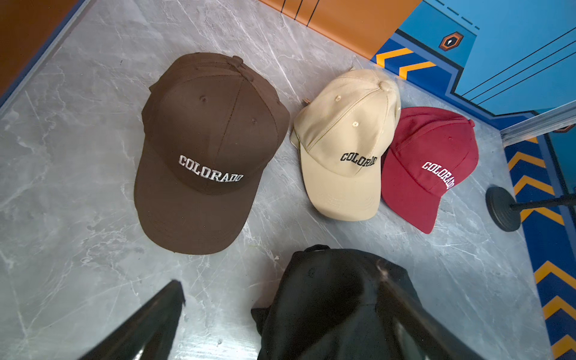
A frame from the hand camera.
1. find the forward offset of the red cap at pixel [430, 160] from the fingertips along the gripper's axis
Around 30.1 centimeters
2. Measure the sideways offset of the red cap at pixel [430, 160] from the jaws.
Right 29.2 centimeters
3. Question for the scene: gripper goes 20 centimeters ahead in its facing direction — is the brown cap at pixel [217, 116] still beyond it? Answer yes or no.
No
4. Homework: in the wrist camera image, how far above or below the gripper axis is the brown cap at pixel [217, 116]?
Up 4.4 centimeters
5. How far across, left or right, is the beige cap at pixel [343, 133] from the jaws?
Right 9.7 centimeters
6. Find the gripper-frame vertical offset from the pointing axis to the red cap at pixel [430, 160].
Down 6.4 centimeters
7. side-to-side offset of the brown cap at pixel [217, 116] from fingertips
Left 6.9 centimeters
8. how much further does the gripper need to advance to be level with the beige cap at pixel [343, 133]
Around 25.3 centimeters
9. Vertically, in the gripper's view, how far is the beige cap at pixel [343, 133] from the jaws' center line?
Up 0.1 centimeters
